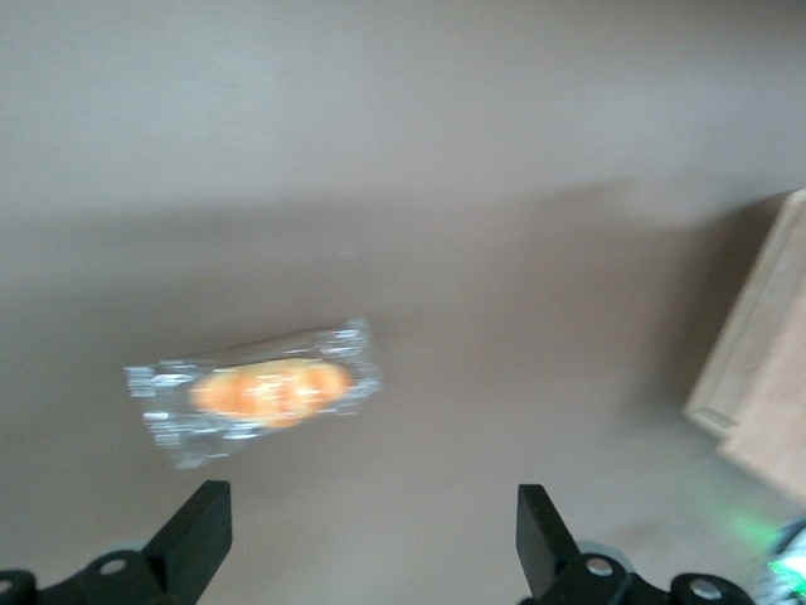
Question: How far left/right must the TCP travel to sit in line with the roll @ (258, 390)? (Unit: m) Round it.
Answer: 0.12 m to the left

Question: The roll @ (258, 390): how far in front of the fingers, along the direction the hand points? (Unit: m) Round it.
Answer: 0.27 m

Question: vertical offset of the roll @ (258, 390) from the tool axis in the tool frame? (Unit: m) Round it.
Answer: 0.07 m down

